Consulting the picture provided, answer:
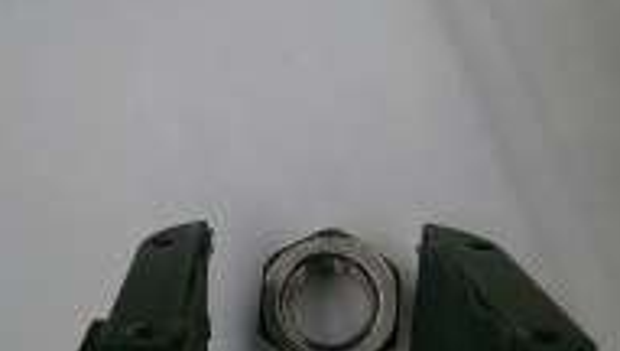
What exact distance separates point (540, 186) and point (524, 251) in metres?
0.012

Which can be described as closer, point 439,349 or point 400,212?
point 439,349

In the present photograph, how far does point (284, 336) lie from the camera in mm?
110

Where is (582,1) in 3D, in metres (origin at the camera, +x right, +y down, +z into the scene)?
(0.048, -0.031, 0.134)

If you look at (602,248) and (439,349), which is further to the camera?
(602,248)

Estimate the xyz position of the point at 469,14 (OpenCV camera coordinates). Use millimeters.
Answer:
(28, -29, 134)

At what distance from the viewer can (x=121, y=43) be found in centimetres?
13.7

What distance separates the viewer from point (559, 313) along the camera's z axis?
0.073 metres

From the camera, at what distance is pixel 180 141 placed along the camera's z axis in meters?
0.129

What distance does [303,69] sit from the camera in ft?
0.435

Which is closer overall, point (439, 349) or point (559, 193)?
point (439, 349)

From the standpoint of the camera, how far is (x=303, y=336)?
0.113m

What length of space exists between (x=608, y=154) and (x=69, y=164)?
0.312 ft

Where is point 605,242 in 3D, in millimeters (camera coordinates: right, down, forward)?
(48, 11, 120)

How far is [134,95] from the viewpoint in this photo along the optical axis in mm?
133

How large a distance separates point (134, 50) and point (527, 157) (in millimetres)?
75

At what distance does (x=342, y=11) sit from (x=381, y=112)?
2.2 centimetres

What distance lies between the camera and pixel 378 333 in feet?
0.338

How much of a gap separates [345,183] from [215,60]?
3.5 centimetres

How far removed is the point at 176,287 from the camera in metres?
0.079
